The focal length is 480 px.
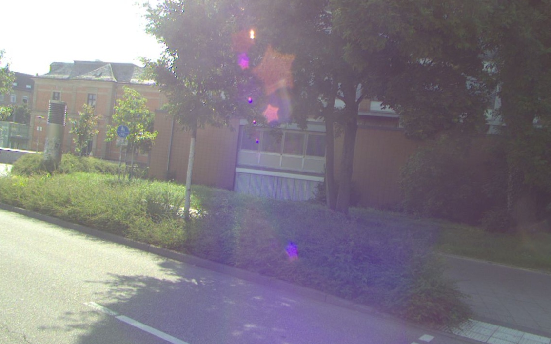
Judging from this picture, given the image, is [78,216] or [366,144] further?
[366,144]

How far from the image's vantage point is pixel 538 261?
1176cm

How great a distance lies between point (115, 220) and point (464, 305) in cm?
711

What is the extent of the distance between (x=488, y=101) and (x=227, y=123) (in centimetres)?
648

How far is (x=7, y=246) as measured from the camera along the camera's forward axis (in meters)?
7.90

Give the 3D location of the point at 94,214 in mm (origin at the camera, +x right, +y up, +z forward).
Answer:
(-4100, -918, 10750)

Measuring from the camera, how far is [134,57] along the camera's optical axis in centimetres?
950

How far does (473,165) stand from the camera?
2607cm

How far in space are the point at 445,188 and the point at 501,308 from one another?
678 inches

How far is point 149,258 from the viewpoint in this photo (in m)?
8.51

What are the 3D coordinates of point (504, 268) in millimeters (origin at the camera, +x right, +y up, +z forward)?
(5284, -2145, 11193)

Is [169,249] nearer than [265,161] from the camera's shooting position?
Yes

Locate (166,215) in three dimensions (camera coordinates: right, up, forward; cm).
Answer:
(-244, -94, 1069)

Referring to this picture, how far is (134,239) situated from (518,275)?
8147 mm

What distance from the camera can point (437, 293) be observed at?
6351 mm

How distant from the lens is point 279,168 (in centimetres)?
2980

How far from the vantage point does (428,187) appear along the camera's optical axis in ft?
79.8

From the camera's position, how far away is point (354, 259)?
7144 millimetres

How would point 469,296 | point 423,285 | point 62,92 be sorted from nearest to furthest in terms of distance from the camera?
point 423,285 < point 469,296 < point 62,92

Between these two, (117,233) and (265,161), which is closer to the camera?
(117,233)

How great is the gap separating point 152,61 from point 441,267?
646 centimetres

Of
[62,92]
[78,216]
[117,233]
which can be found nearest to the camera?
[117,233]

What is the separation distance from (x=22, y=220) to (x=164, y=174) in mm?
20847
